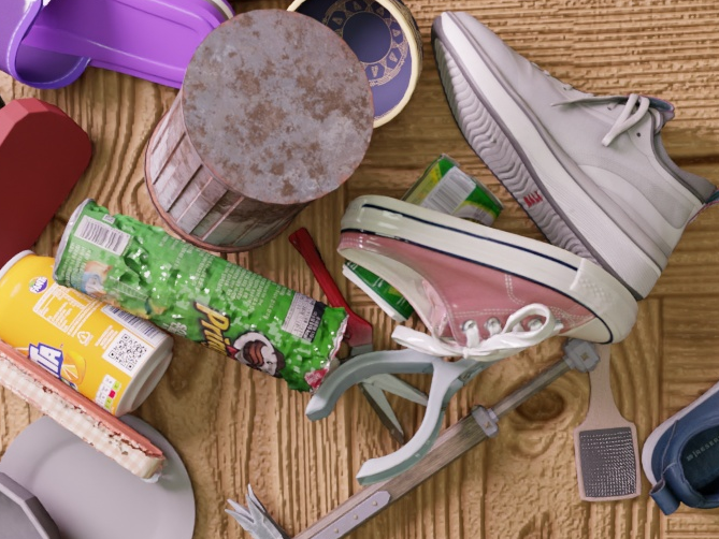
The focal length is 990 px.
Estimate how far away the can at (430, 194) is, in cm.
77.0
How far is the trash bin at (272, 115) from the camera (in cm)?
70.6
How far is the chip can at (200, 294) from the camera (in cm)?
75.9
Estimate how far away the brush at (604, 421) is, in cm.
79.3
